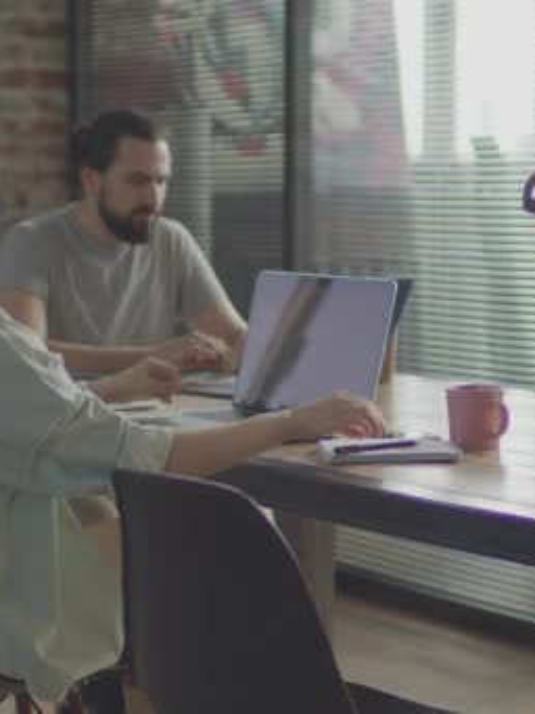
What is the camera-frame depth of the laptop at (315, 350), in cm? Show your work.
Opposite edges: (244, 339), (389, 338)
Physical size across the view ≈ 25.7 cm
Size in pixels = √((389 - 244)² + (339 - 338)²) = 145 px
Focal length ≈ 1810 px
Depth = focal length × physical size / size in pixels = 1810 × 25.7 / 145 = 320.8 cm
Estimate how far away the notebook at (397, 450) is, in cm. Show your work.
Opposite edges: (318, 451), (459, 449)
Physical size across the view ≈ 21.2 cm
Size in pixels = √((459 - 318)² + (451 - 449)²) = 141 px
Depth = focal length × physical size / size in pixels = 1810 × 21.2 / 141 = 272.1 cm
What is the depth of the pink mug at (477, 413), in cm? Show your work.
Opposite edges: (477, 383), (477, 453)
Physical size across the view ≈ 10.9 cm
Size in pixels = 453 - 383 = 70 px
Depth = focal length × physical size / size in pixels = 1810 × 10.9 / 70 = 281.8 cm
